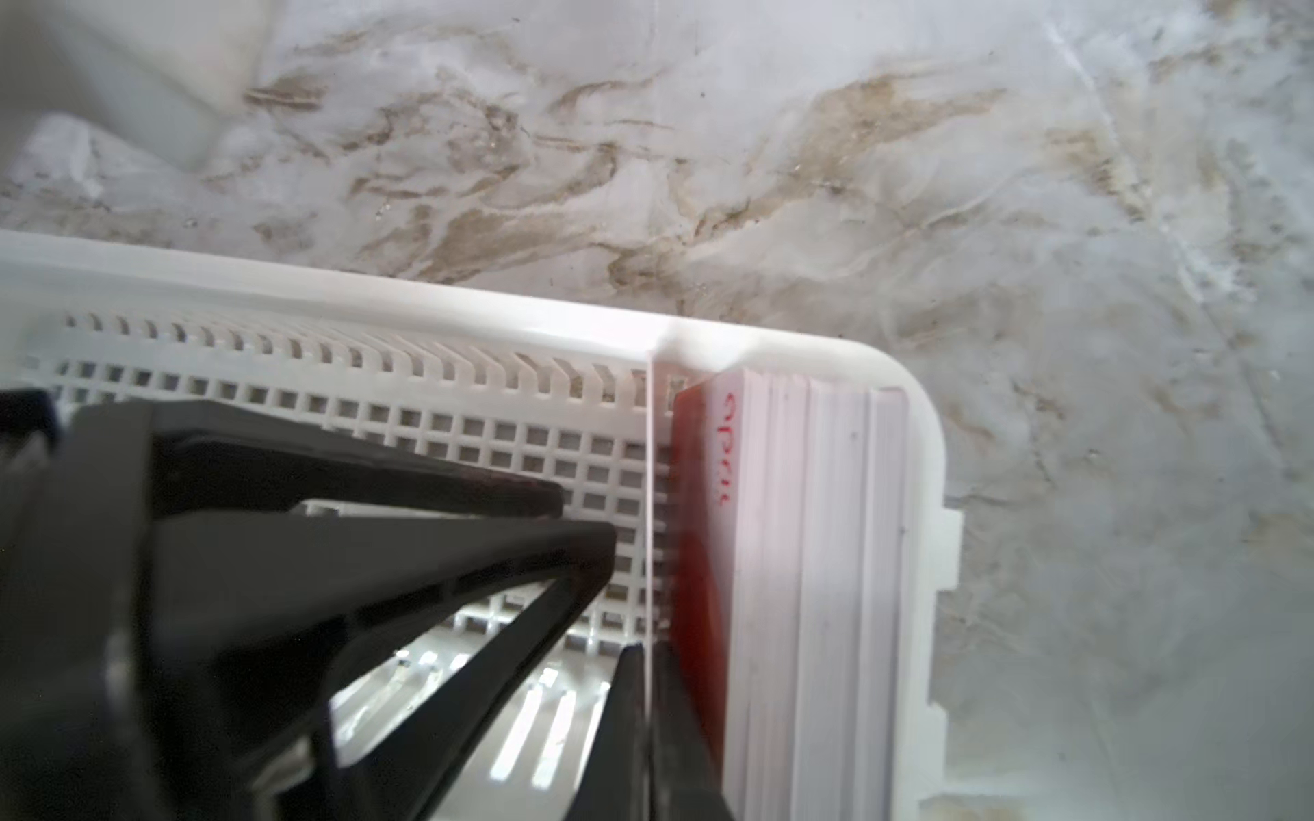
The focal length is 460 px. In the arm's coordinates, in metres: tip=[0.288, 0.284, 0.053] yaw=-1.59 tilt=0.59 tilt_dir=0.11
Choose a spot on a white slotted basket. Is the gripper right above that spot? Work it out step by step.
White slotted basket: at (918, 426)
Spot straight below the gripper: (651, 624)
Error right in the image: about 0.048 m
Error up in the image: about 0.045 m
Image right, in the arm's axes = (cos(yaw), sin(yaw)) = (cos(-1.59), sin(-1.59)) = (-0.019, -1.000)
Image up, in the arm's axes = (-sin(yaw), cos(yaw)) = (1.000, -0.019)
Move = error right * image right + error up * image up = 0.048 * (-0.019, -1.000) + 0.045 * (1.000, -0.019) = (0.044, -0.049) m
New position = tip + move = (0.288, 0.284) + (0.044, -0.049) = (0.332, 0.235) m
Distance to move = sqrt(0.044^2 + (-0.049)^2) = 0.066 m
Lined up (within 0.02 m)? 0.066 >= 0.02, so no
